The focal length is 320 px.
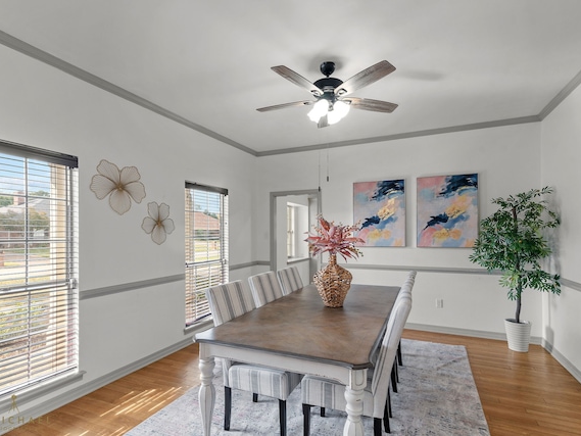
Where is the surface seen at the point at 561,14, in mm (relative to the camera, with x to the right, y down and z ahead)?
(1691, -1269, 1947)

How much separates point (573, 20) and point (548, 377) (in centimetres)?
293

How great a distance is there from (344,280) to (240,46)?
1932mm

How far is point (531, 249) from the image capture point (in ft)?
10.8

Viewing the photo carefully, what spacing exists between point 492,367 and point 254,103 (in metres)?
3.61

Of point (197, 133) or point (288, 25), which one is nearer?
point (288, 25)

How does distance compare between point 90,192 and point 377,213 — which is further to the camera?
point 377,213

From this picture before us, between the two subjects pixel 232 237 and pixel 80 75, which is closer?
pixel 80 75

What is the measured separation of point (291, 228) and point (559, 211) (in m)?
4.61

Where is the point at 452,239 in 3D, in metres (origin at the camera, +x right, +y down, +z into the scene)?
(2.10, 0.28, 4.06)

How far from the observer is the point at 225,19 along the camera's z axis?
2.05 metres

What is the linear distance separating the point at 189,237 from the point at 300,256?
353 centimetres

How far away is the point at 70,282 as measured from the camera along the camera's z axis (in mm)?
2671

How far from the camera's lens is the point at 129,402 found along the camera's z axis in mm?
2590

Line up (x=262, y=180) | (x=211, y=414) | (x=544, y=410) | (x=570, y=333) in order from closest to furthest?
(x=211, y=414)
(x=544, y=410)
(x=570, y=333)
(x=262, y=180)

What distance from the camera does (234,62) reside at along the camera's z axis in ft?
8.43

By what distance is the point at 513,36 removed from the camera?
2.18 meters

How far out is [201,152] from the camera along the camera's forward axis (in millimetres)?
4167

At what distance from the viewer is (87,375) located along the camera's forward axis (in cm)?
273

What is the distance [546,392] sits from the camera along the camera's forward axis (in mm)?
2624

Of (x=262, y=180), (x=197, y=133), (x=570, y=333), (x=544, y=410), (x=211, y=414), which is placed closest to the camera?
(x=211, y=414)

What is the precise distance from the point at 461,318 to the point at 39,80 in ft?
16.2

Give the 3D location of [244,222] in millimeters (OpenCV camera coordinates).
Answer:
(-720, 63, 5065)
